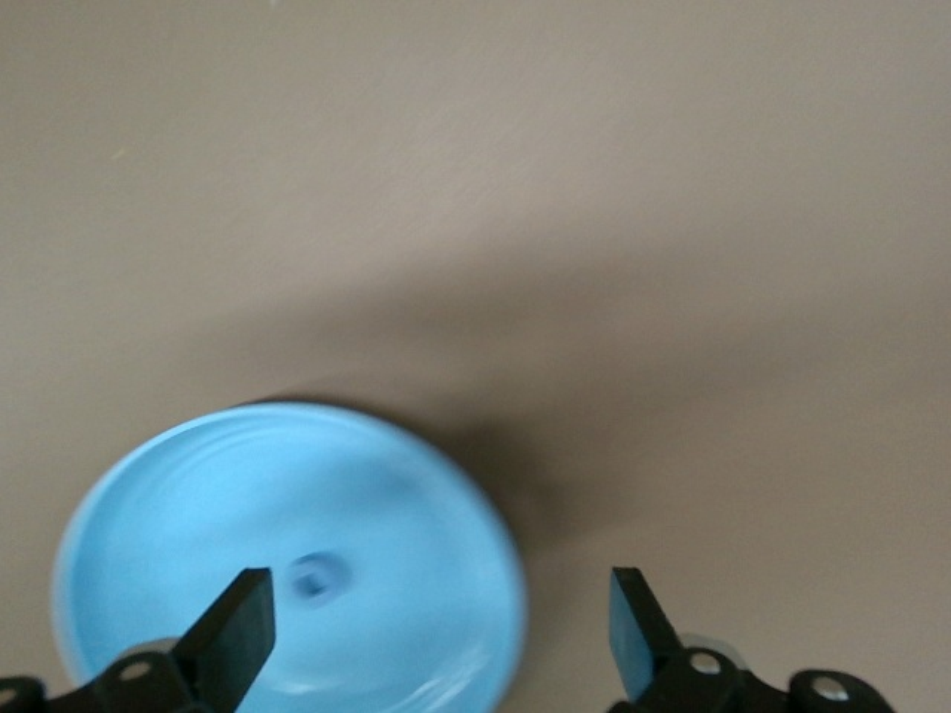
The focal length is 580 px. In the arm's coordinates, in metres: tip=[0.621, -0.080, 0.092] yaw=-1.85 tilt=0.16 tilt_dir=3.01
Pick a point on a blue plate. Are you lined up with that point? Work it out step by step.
Blue plate: at (391, 557)
Going straight down, the gripper lands at: (450, 466)
Offset right in the image ~ -0.028 m
Offset up in the image ~ -0.050 m
Image right, in the arm's axes = (cos(yaw), sin(yaw)) = (cos(-1.85), sin(-1.85)) = (-0.276, -0.961)
Image up, in the arm's axes = (-sin(yaw), cos(yaw)) = (0.961, -0.276)
Move = offset right * image right + offset up * image up = -0.028 * (-0.276, -0.961) + (-0.050) * (0.961, -0.276) = (-0.040, 0.041) m
Target = tip + move = (0.621, -0.080) + (-0.040, 0.041) = (0.581, -0.039) m
Length of the move = sqrt((-0.040)**2 + 0.041**2) = 0.057 m
Lined up (within 0.02 m)? 0.057 >= 0.02, so no
